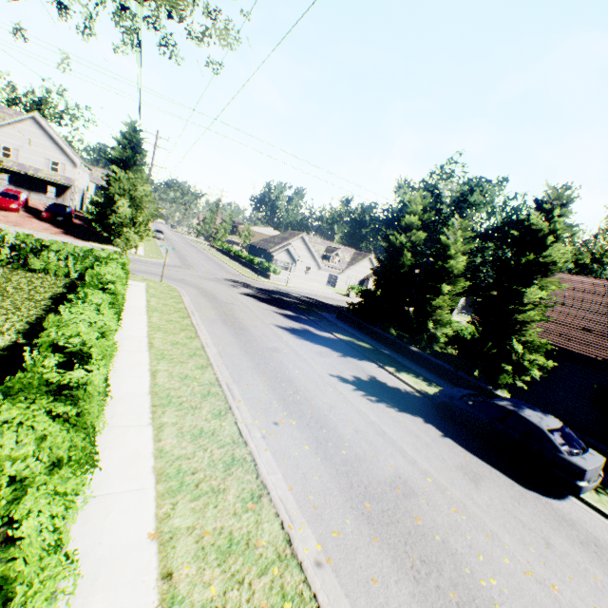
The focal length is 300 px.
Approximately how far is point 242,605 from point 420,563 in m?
3.18

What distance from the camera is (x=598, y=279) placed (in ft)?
60.6

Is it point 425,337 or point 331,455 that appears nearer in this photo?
point 331,455

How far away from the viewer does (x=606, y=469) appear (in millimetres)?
10648

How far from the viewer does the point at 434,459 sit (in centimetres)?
858

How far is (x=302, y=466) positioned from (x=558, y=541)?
5.87 m

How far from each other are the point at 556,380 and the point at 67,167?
58.5m

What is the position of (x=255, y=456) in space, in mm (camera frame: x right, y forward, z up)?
(-1059, 6578, -3299)

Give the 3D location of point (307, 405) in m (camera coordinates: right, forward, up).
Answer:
(0.11, 9.65, -3.21)

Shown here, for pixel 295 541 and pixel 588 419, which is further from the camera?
pixel 588 419

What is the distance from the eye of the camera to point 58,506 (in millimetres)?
2971

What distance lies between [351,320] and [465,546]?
1810 cm

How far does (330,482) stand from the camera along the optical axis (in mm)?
6594

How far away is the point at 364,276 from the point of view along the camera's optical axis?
191 ft

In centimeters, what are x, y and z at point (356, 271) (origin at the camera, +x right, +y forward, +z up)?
(992, 5719, 617)

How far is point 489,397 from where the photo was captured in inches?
420

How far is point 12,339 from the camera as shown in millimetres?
8711

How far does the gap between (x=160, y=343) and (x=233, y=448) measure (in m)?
5.90

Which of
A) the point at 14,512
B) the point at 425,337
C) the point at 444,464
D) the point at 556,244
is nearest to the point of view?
the point at 14,512

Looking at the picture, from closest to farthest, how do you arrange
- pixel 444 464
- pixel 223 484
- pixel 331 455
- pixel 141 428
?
pixel 223 484 < pixel 141 428 < pixel 331 455 < pixel 444 464

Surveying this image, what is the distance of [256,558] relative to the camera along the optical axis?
14.7ft

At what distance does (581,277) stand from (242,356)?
70.3ft

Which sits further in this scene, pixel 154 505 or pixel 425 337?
pixel 425 337
